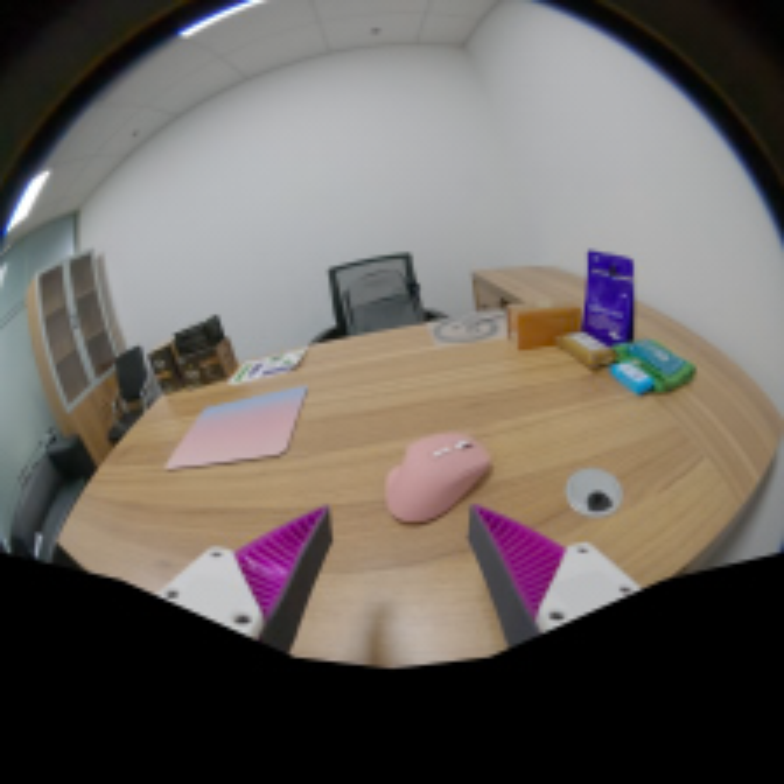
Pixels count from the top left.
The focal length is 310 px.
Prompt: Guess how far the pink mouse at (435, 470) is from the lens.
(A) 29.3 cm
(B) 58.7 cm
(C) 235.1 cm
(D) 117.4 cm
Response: (A) 29.3 cm

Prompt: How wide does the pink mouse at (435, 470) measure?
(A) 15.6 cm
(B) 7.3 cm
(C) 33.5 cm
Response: (B) 7.3 cm

